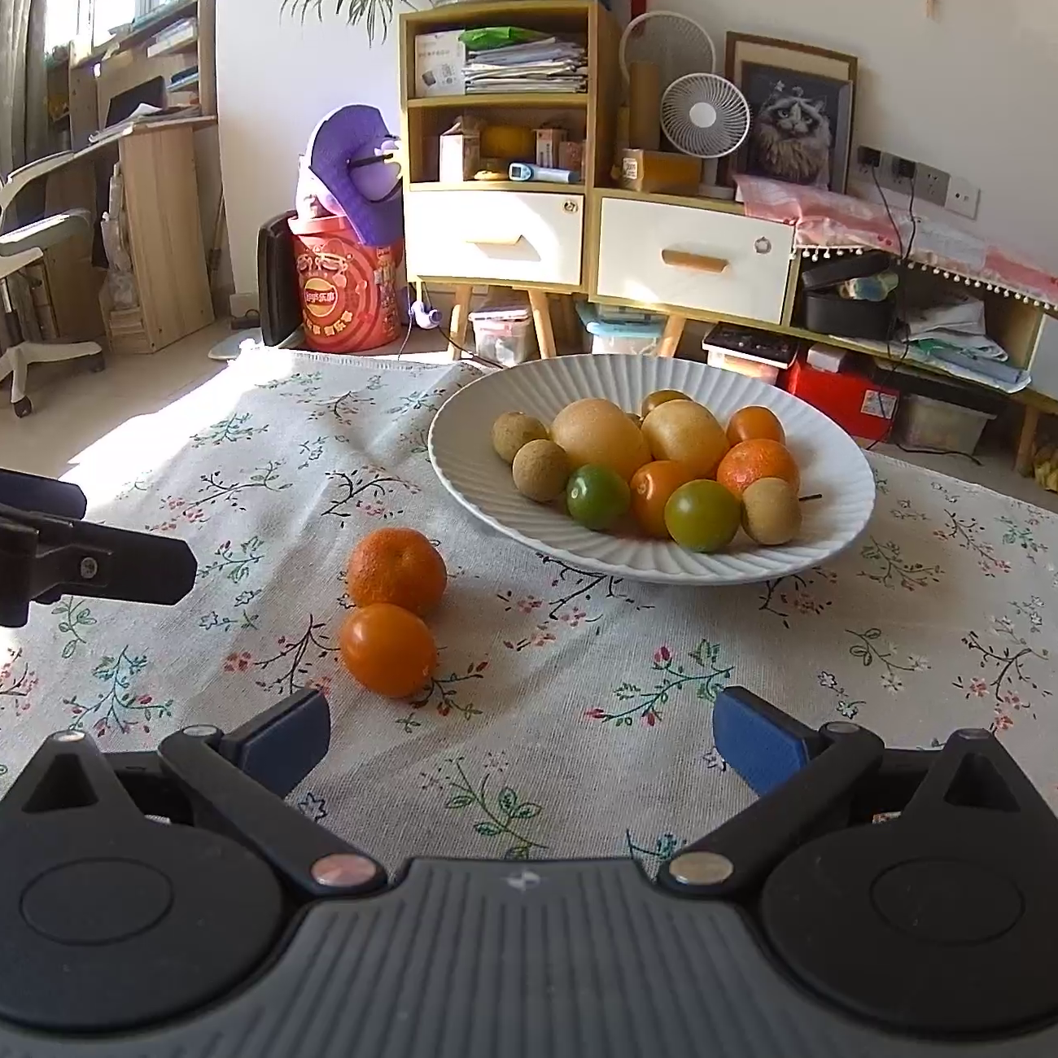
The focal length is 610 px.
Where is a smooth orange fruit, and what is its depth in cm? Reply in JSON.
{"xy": [387, 644], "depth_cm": 19.2}
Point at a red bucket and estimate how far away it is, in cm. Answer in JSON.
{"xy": [343, 277], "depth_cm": 124.0}
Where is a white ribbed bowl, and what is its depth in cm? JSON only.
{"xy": [541, 387], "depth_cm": 33.0}
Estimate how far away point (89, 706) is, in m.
0.182
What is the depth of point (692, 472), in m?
0.257
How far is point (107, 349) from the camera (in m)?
1.512
